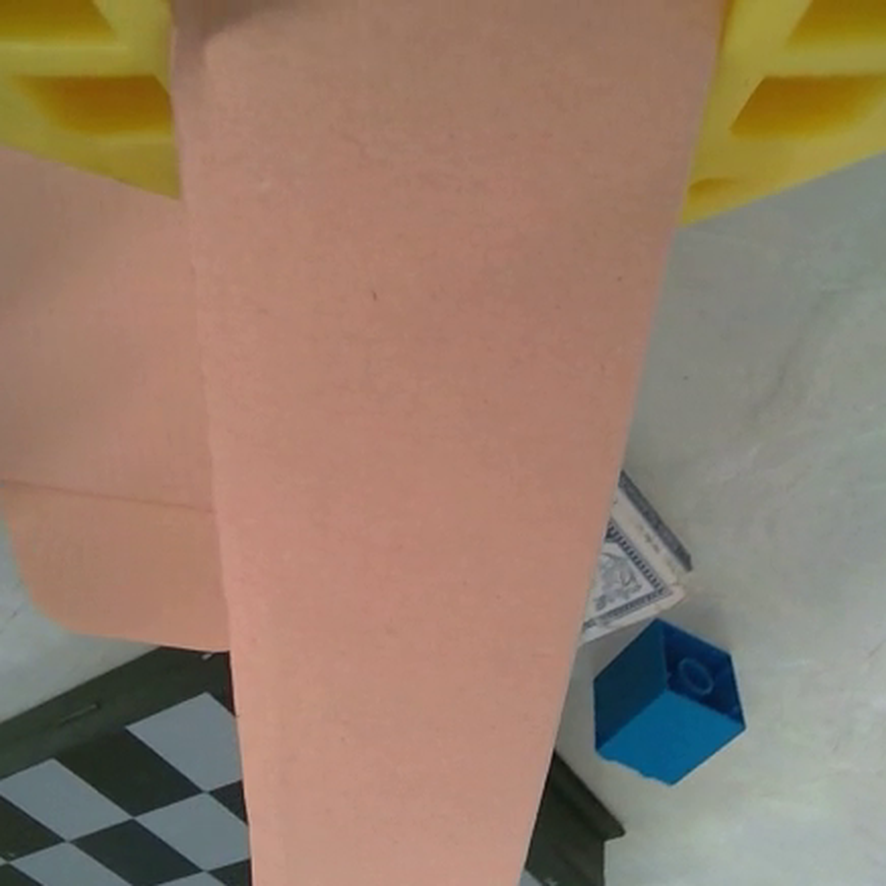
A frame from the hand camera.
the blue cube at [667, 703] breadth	53mm
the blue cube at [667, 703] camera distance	246mm
